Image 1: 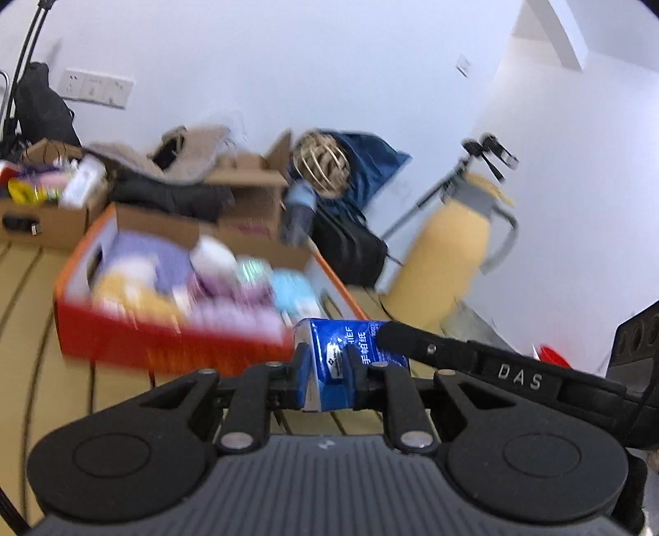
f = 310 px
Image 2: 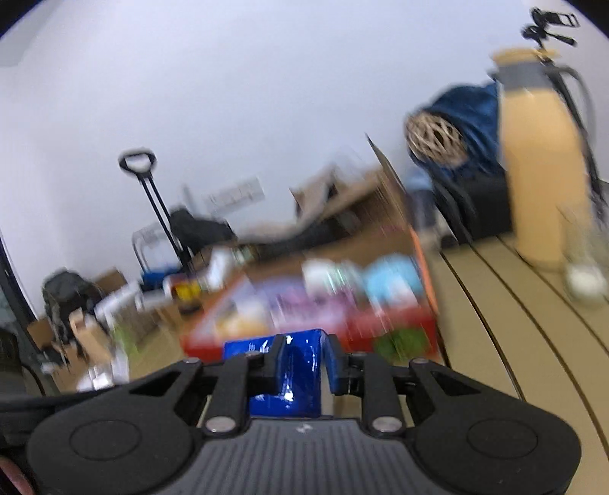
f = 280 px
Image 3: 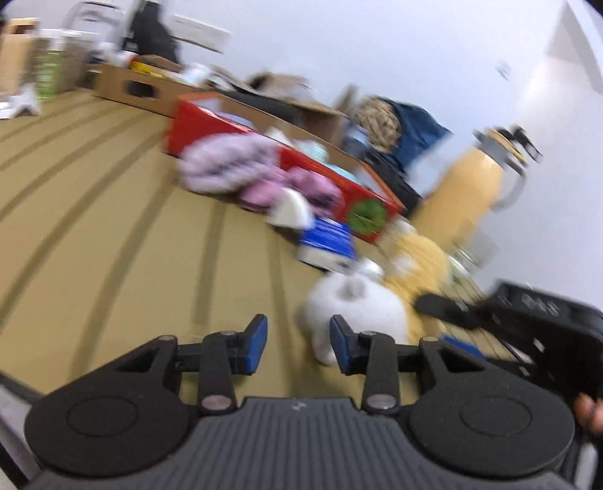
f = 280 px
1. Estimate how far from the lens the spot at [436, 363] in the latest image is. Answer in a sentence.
The depth is 76 millimetres.
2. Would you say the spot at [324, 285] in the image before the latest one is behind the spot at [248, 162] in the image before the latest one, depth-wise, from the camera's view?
No.
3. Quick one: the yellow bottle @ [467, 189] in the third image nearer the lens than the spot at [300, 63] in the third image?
Yes.
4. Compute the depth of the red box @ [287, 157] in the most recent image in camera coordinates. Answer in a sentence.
The depth is 320 millimetres.
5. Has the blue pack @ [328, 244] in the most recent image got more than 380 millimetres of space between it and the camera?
No.
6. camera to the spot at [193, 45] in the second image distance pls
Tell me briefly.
Close to 814 millimetres.
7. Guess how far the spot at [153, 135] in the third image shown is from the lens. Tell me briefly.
Roughly 343 millimetres.
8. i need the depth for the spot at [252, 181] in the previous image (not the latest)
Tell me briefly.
1057 millimetres, roughly.
